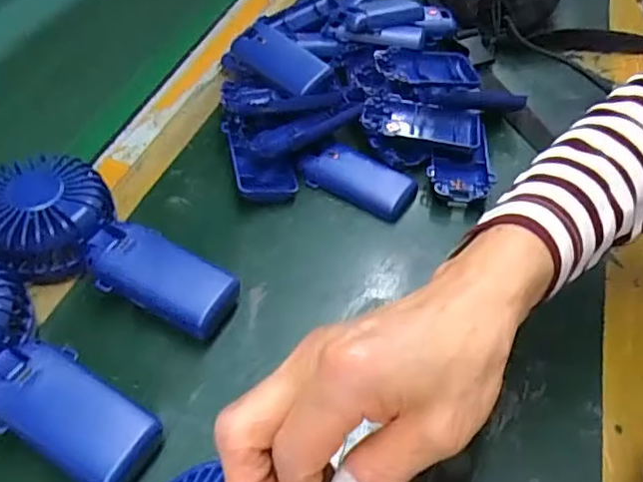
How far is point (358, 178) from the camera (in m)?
0.441
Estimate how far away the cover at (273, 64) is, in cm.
49.6
